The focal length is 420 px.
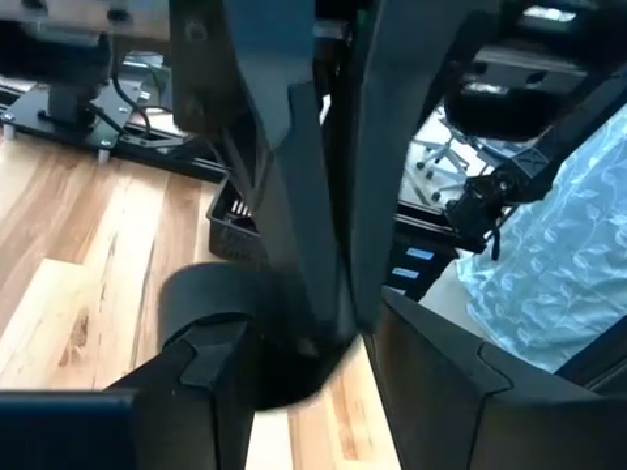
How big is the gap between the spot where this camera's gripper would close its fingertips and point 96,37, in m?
0.11

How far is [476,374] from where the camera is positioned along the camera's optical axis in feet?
0.21

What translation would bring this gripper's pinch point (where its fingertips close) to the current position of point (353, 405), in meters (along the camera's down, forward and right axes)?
(0.130, 0.263, 0.033)

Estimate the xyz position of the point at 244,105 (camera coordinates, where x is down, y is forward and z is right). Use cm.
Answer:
(-3.4, 11.1, -1.8)

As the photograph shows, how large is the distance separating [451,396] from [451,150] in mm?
3794

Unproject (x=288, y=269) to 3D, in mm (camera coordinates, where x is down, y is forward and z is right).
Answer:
(7, 87, -5)

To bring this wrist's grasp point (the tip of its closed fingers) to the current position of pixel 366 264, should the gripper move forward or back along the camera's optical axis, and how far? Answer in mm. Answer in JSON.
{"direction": "back", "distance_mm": 25}

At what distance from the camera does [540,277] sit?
1963mm

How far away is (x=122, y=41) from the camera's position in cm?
11.1

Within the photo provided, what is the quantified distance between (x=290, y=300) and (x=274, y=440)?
27.0cm

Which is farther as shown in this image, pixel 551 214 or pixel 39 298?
pixel 551 214

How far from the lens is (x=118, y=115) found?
0.55 metres

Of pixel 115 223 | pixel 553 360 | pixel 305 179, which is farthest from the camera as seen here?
pixel 553 360

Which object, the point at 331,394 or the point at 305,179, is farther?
the point at 331,394

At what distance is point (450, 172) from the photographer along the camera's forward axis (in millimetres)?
3610

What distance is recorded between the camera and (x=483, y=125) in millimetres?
159

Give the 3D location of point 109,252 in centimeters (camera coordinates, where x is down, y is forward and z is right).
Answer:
(1.7, 39.5, -19.9)

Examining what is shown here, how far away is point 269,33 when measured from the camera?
8.9 centimetres

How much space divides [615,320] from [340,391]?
181.1 centimetres

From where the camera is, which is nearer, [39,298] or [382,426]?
[39,298]

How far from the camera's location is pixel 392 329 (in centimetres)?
9.3

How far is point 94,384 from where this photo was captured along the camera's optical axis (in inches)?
11.48

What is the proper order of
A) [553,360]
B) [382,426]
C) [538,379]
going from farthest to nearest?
1. [553,360]
2. [382,426]
3. [538,379]

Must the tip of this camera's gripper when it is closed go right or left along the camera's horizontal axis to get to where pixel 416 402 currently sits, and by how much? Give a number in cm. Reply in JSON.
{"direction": "right", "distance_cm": 1.8}

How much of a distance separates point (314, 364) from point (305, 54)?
67mm

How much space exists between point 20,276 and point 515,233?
85.93 inches

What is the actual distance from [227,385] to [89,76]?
113mm
